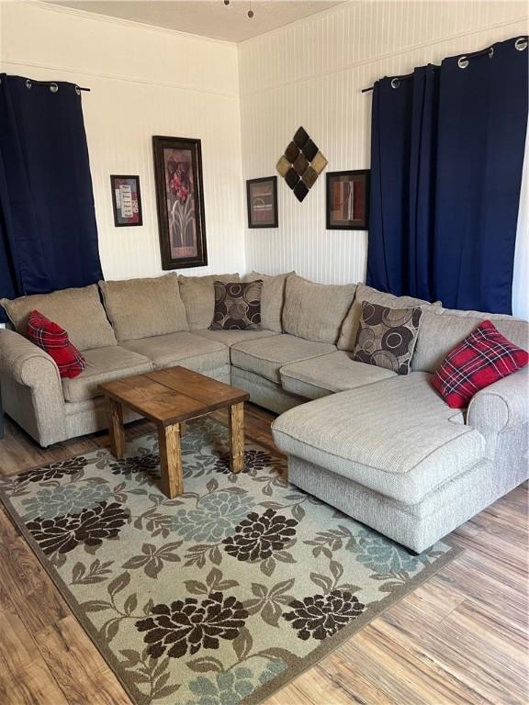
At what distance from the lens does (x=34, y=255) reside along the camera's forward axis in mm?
3969

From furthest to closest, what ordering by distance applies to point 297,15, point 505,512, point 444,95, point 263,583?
point 297,15 > point 444,95 > point 505,512 > point 263,583

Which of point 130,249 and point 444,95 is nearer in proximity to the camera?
point 444,95

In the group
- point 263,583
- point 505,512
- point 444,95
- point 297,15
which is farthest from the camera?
point 297,15

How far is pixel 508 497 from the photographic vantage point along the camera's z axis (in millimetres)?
2758

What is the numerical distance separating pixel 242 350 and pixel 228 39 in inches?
111

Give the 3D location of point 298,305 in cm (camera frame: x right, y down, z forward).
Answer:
(26, -37, 420)

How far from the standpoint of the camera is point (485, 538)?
2416 mm

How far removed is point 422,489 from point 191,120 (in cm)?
385

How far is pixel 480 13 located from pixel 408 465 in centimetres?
271

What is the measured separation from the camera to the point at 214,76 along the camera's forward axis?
15.5 ft

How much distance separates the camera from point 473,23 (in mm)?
3150

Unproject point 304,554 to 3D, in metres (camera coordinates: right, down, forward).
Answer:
(0.17, 0.88, 2.32)

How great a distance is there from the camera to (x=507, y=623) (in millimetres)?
1933

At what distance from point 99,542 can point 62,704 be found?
84 cm

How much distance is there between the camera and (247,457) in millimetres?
3244

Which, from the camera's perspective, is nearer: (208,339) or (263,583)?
(263,583)

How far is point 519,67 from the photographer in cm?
293

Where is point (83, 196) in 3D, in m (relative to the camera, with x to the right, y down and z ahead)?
(-1.40, -1.21, 4.12)

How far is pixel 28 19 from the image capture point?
3715mm

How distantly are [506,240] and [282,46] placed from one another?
257cm

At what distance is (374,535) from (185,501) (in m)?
0.97

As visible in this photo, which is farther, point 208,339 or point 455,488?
point 208,339
